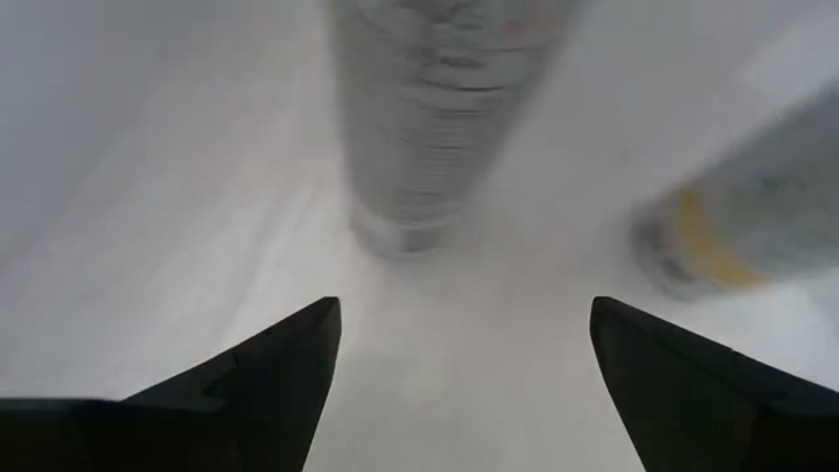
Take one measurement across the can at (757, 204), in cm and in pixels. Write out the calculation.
Real size ≈ 5.0 cm
Edge pixels: (727, 157), (802, 274)
Size in the image = √((802 − 727)² + (274 − 157)²) = 139 px
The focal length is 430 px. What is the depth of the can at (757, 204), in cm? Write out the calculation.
Distance = focal length × real size / size in the image = 430 × 5.0 / 139 = 15.5 cm
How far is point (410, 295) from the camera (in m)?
0.20
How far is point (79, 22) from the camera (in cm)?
22.3
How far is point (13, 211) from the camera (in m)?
0.19
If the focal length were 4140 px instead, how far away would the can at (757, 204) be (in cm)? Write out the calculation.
Distance = focal length × real size / size in the image = 4140 × 5.0 / 139 = 148.9 cm
